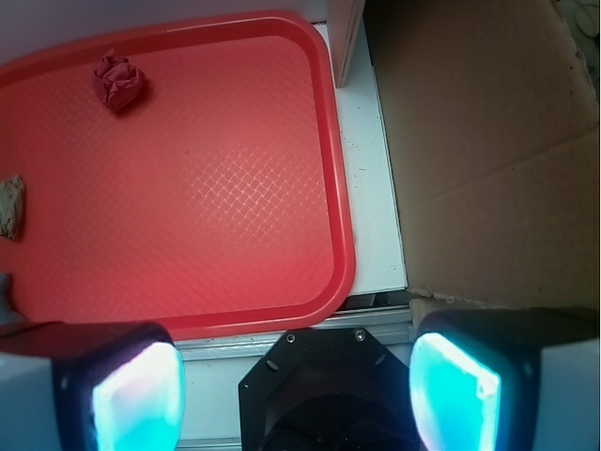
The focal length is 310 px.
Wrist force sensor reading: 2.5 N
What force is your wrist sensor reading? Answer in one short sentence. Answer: My wrist force sensor reads 2.5 N.
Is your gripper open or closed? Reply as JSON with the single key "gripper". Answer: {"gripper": "open"}
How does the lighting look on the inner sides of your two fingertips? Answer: Very bright, glowing cyan and overexposed
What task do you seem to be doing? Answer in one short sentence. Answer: I seem to be picking up or sorting small crumpled items on a red tray.
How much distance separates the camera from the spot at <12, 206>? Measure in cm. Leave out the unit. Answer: 30.3
